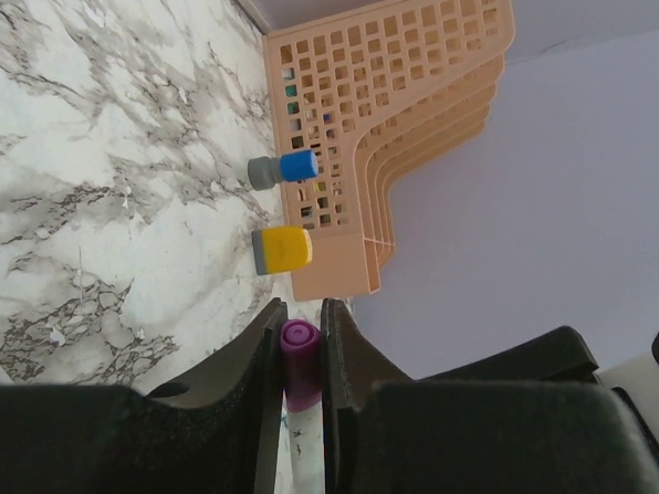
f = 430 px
Prompt: Need the farther of the blue cylinder at <284, 168> and point <234, 377> from the camera.
Response: blue cylinder at <284, 168>

Prompt: Need the farther of point <614, 323> and the yellow block at <282, 250> from the camera.
Response: point <614, 323>

Prompt: Need the farther of point <338, 326> and point <136, 103> from the camera.
Response: point <136, 103>

Prompt: Need the farther of point <599, 39> and point <137, 108> from the camera.
Response: point <599, 39>

